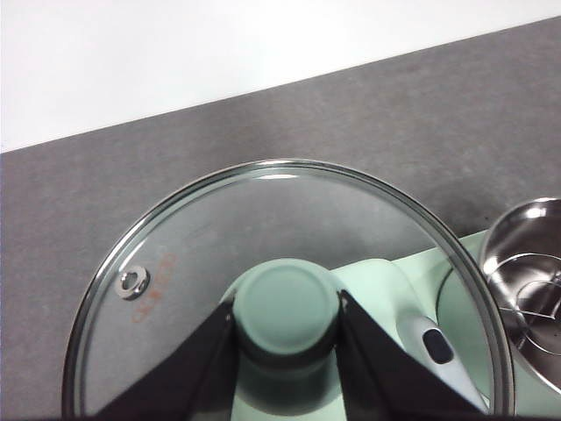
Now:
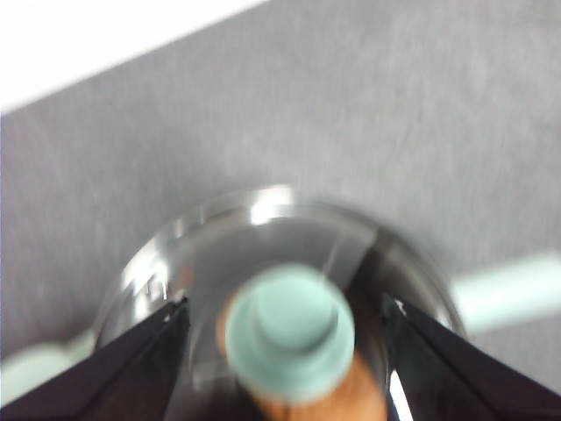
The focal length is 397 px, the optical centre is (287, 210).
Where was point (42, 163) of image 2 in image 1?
[324, 129]
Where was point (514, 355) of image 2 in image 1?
out of view
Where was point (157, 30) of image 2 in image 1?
[418, 42]
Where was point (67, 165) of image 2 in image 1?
[342, 135]
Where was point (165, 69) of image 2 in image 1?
[417, 76]
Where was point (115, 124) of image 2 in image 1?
[378, 112]
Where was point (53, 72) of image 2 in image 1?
[338, 61]
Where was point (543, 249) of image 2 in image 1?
out of view
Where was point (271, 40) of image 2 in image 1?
[508, 69]
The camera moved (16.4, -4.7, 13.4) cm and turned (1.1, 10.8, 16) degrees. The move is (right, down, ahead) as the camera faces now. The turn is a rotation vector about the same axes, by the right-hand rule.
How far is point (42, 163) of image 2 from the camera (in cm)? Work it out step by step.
Match in image 1: (324, 129)
Lens distortion: small
With the camera's turn undone = (324, 129) rotated by (-1.1, -10.8, -16) degrees = (227, 140)
Parallax in x = 227 - 42 = 185 px
Pixels from centre = 227 - 287 = -60 px
Depth = (focal length * move right - pixels from centre * move ahead) / parallax = (397 * 16.4 - (-60) * 13.4) / 185 = (6510.8 - (-804)) / 185 = 7314.8 / 185 = 39.5 cm
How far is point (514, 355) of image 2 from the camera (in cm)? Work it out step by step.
Match in image 1: out of view, so can't triangulate
Estimated depth ≈ 31.2 cm
